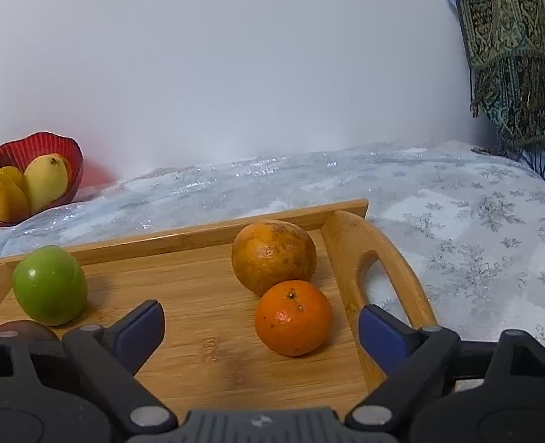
(1) Which one's nearer, the spot at pixel 283,422 or the spot at pixel 14,53?
Solution: Looks like the spot at pixel 283,422.
(2) how far apart the spot at pixel 63,86 and the spot at pixel 69,98
Solution: Looks like 0.027m.
(3) how far is the spot at pixel 192,331 from the spot at pixel 517,200 in real life
Solution: I get 0.345m.
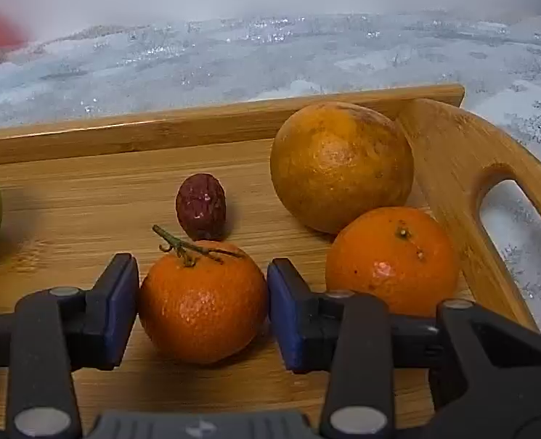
(4) Which one's nearer, the spot at pixel 348,207 or the spot at pixel 286,400?
Solution: Looks like the spot at pixel 286,400.
(5) how far apart the spot at pixel 108,122 and the spot at pixel 91,197
Solution: Looks like 0.049m.
(6) how far is the spot at pixel 176,9 from the spot at pixel 348,207 in real life
Solution: I get 0.495m.
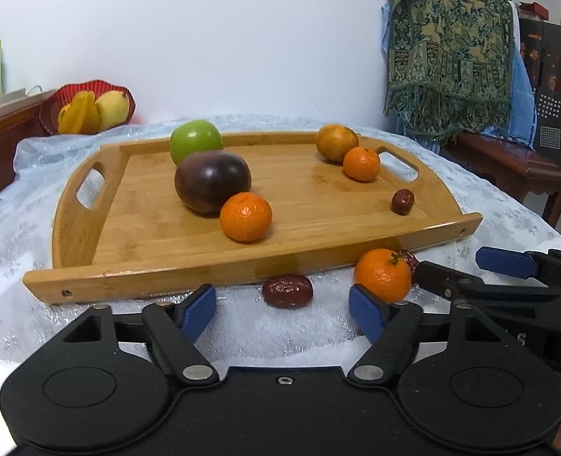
(7) Which one's nearer, the spot at pixel 486,213 or the spot at pixel 418,327?
Solution: Looks like the spot at pixel 418,327.
(8) how far apart the spot at pixel 310,86 and the spot at pixel 418,327
Solution: Looks like 0.780m.
(9) how far is the spot at pixel 354,36 from the spot at pixel 486,213 in real life
Solution: I get 0.650m.
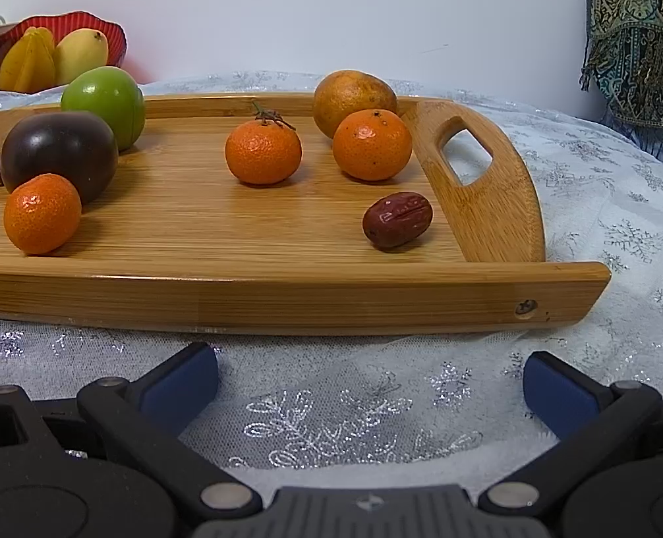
(10) Which one's nearer, the spot at pixel 622,468 or the spot at pixel 408,157?
Solution: Looks like the spot at pixel 622,468.
(11) how far apart the spot at pixel 451,294 and the spot at pixel 216,282
Solution: Looks like 0.075m.
(12) how far is the spot at pixel 408,157 from the spot at pixel 604,41 in real life
Solution: I get 0.556m.
